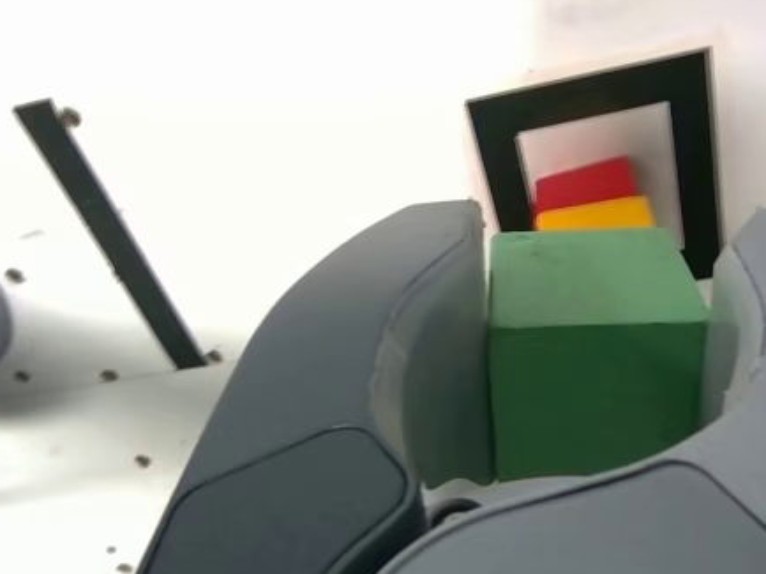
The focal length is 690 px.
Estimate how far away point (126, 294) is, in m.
0.343
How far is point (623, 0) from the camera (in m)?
0.256
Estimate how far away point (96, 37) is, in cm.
27.5
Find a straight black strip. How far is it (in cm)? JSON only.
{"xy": [37, 119], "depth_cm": 29.5}
